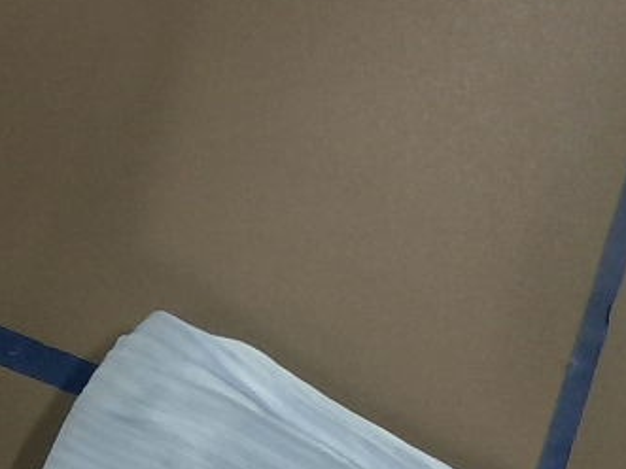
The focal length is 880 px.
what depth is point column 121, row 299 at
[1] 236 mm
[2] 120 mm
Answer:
[1]
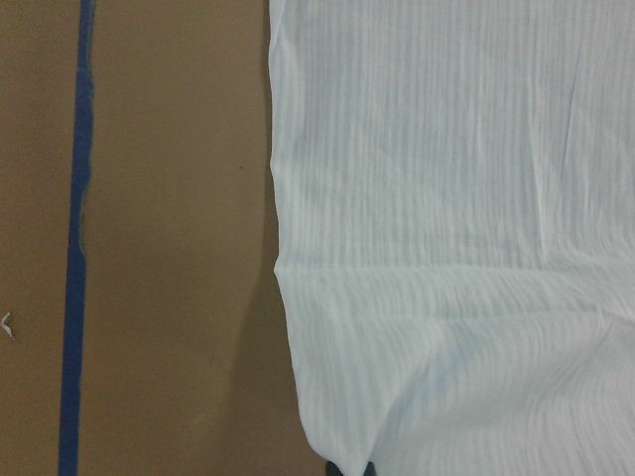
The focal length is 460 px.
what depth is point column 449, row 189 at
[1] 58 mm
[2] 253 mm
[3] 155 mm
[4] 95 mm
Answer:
[2]
